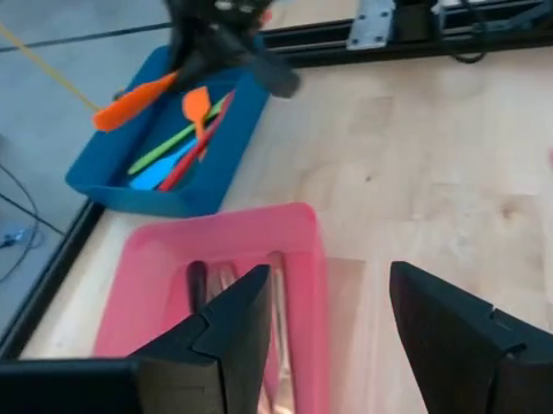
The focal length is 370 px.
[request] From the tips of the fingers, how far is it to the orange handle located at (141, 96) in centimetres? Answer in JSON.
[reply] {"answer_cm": 29.6}
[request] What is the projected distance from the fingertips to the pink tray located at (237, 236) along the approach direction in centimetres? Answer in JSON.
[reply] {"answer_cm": 22.9}
